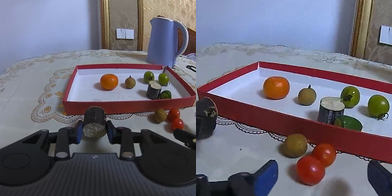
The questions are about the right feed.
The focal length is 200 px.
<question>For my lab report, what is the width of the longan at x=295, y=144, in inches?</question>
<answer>1.0</answer>
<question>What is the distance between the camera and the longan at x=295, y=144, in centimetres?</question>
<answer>20.2</answer>
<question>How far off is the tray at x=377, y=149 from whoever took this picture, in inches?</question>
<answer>8.2</answer>
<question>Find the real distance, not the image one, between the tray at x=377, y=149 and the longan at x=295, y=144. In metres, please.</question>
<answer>0.089</answer>
